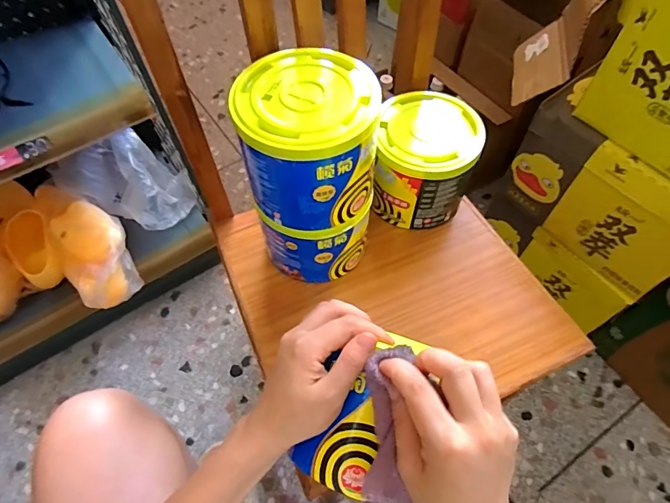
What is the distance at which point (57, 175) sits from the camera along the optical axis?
0.88m

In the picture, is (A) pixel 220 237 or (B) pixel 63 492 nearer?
(B) pixel 63 492

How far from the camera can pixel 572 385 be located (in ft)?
2.95

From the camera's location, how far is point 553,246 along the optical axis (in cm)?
84.5

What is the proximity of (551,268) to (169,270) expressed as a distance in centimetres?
77.6

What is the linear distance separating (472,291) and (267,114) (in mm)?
333

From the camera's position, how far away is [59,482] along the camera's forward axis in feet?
1.32

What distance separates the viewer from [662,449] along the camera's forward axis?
0.85m

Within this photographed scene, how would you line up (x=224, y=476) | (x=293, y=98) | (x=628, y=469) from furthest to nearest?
1. (x=628, y=469)
2. (x=293, y=98)
3. (x=224, y=476)

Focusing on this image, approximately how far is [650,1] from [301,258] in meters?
0.51

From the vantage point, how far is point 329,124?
38.1 centimetres

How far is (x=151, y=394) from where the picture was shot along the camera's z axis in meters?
0.89

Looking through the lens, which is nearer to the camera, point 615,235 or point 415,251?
point 415,251

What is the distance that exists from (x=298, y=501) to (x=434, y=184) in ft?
2.05

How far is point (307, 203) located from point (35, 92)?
1.795 ft

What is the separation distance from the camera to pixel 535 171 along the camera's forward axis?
2.529ft

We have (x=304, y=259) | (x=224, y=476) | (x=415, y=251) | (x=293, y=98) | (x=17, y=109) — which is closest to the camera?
(x=224, y=476)

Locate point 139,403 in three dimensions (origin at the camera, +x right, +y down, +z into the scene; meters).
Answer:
(-0.220, 0.172, 0.484)

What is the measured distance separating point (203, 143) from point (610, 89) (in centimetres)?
55.0

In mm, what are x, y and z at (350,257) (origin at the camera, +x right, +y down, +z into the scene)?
(19, 8, 545)

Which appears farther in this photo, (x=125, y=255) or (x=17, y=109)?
(x=125, y=255)

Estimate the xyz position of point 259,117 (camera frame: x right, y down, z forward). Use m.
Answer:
(-0.066, -0.116, 0.386)

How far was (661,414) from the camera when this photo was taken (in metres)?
0.84
